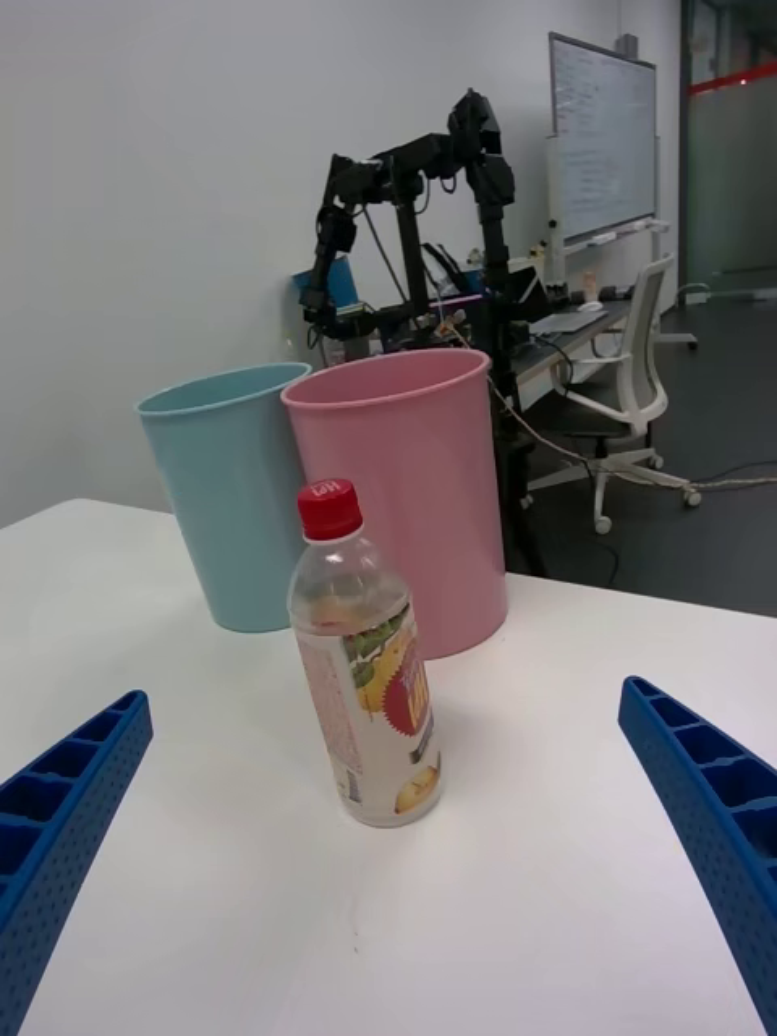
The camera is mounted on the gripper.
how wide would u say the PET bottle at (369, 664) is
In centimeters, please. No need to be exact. About 6 cm.
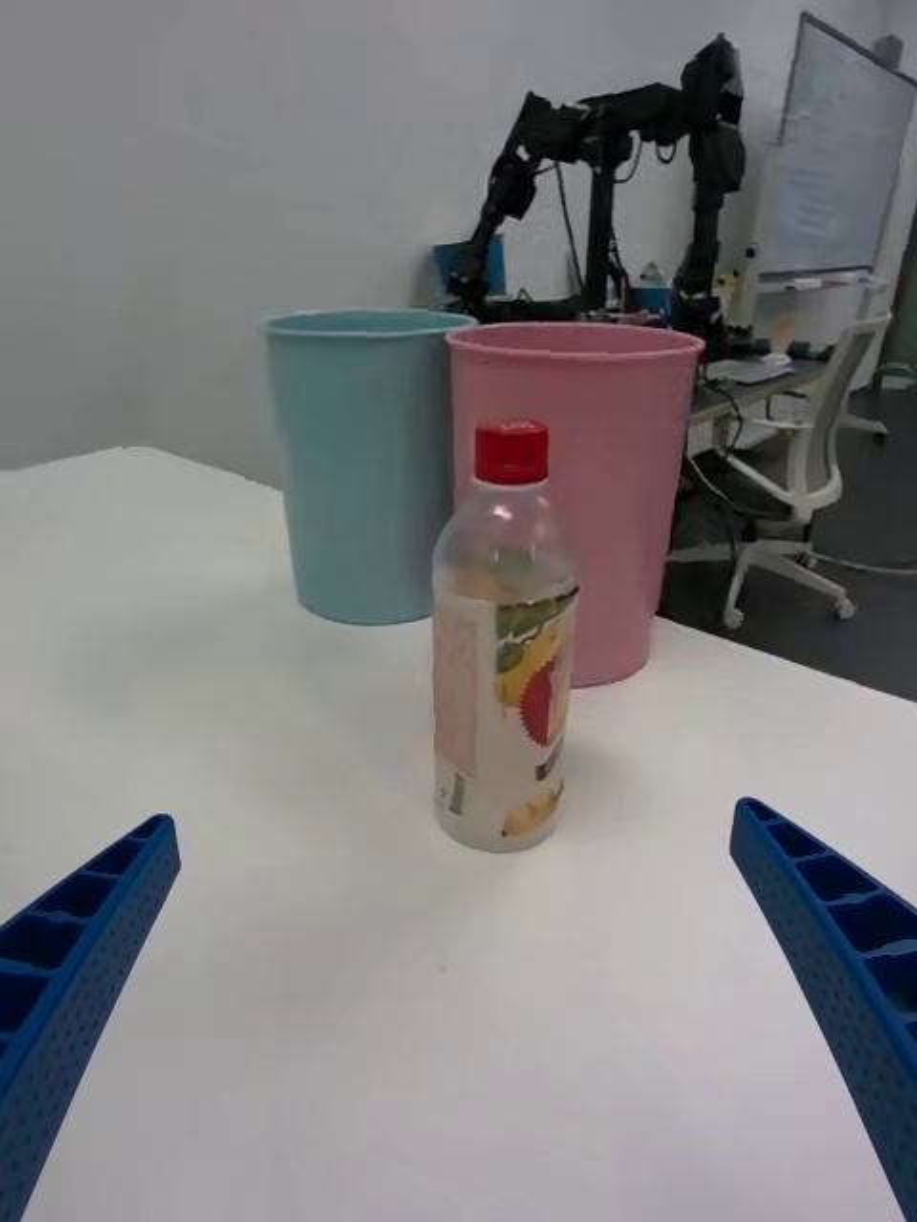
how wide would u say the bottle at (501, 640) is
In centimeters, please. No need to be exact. About 6 cm.
